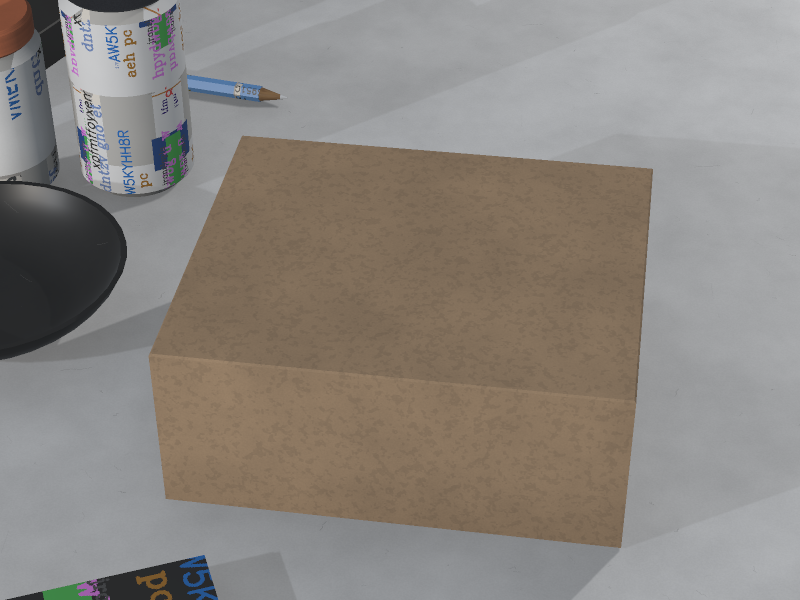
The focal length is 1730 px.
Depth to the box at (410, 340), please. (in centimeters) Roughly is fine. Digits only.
71
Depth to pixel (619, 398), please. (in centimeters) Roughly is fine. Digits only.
68
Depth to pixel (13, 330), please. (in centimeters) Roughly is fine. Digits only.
84
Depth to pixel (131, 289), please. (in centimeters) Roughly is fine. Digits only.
88
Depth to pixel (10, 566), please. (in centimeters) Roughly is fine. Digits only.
72
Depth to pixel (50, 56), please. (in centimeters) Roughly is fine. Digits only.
105
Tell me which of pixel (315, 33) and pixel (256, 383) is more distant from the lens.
pixel (315, 33)
